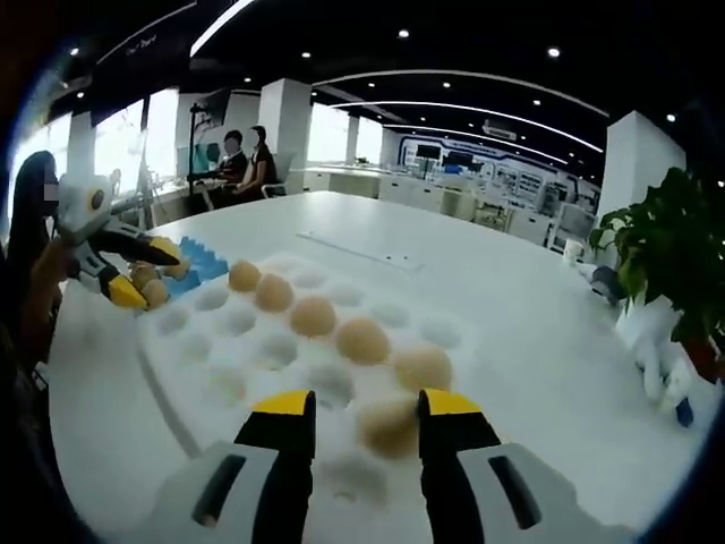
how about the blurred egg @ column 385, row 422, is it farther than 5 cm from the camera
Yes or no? Yes.
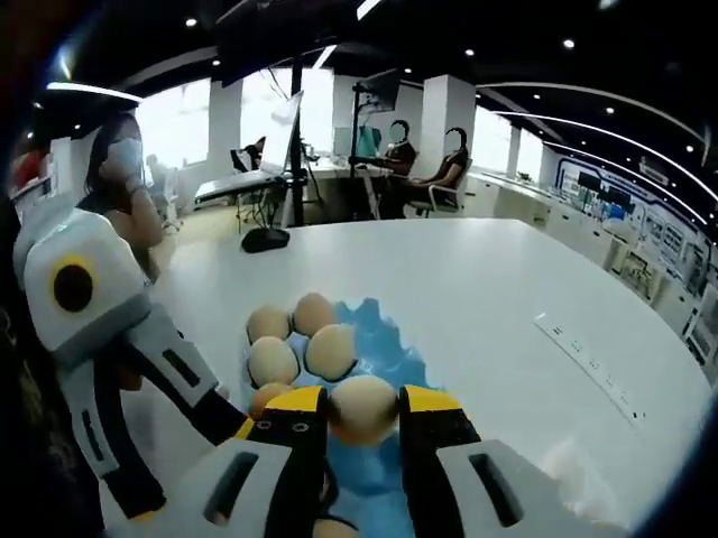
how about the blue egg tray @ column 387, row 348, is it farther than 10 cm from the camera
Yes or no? Yes.
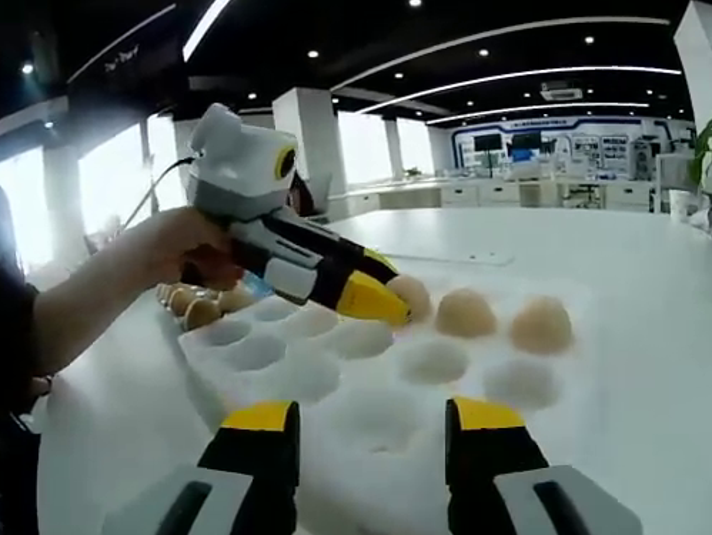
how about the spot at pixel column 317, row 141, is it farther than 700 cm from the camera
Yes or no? No.
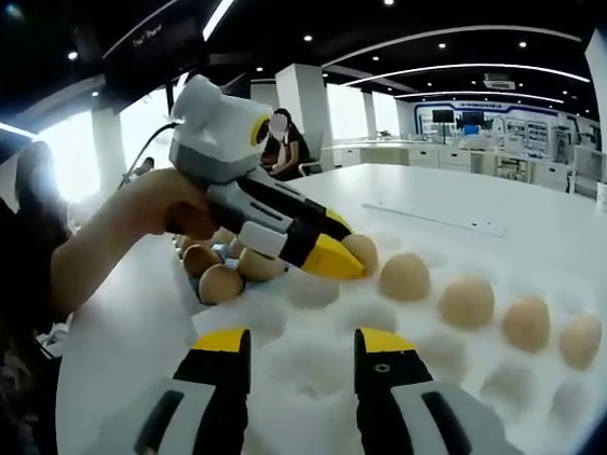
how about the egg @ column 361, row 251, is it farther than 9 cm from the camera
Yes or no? Yes.
